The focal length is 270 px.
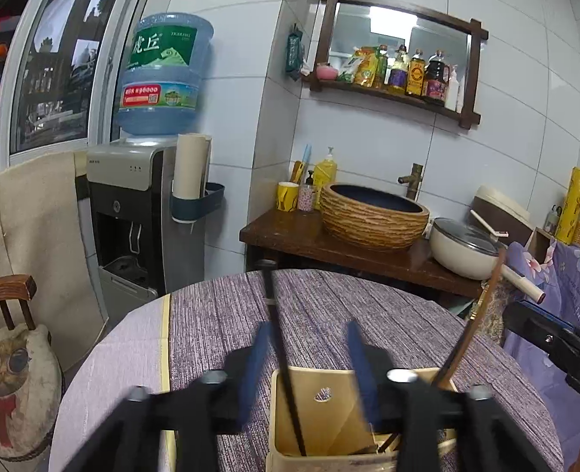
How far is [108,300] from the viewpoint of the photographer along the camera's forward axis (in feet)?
2.563

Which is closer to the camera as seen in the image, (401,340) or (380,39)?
(401,340)

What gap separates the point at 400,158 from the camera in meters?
1.012

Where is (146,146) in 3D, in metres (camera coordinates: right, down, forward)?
(-0.371, -0.236, 0.584)

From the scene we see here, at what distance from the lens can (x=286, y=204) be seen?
3.384 feet

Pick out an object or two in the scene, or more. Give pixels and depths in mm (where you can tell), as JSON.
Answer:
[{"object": "lidded white pot", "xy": [463, 248], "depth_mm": 632}, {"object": "round table", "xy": [414, 315], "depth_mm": 488}, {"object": "black chopstick", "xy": [283, 358]}]

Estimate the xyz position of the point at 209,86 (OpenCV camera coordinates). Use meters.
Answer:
(-0.270, -0.492, 0.738)

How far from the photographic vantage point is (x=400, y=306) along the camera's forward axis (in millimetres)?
512

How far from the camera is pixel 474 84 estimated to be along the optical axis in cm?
77.2

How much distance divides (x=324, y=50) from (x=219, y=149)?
646 millimetres

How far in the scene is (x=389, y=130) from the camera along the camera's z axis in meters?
0.988

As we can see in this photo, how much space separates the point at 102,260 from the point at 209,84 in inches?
26.74

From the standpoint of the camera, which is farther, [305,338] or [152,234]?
[152,234]

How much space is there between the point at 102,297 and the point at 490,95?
1.796 m

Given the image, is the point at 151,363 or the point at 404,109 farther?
the point at 404,109

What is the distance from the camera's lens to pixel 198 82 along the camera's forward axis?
2.172 ft

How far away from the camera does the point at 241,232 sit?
0.801 m

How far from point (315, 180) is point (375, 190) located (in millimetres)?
243
